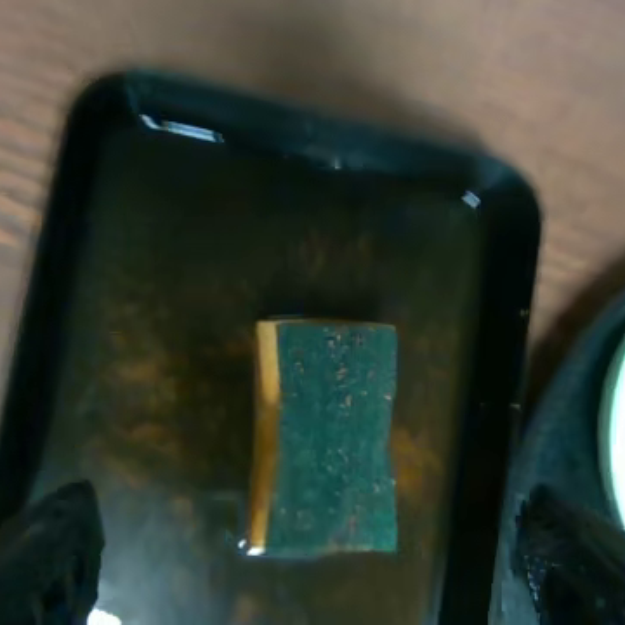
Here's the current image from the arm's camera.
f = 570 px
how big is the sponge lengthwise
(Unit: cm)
I make the sponge about 8.9 cm.
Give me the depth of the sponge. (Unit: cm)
21.5 cm, roughly.
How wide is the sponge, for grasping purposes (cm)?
5.3 cm, roughly.
